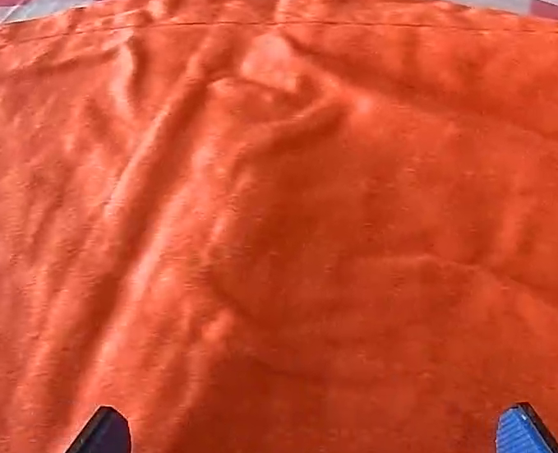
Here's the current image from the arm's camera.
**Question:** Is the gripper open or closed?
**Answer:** The gripper is open, with its two fingers wide apart.

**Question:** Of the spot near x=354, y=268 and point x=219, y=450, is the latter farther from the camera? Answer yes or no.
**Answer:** No

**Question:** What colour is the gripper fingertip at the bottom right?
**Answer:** Blue and black

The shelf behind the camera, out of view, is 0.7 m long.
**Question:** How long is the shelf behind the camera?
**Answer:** 0.7 m

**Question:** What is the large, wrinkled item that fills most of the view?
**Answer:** It is a piece of cloth with a stitched hem along its far edge.

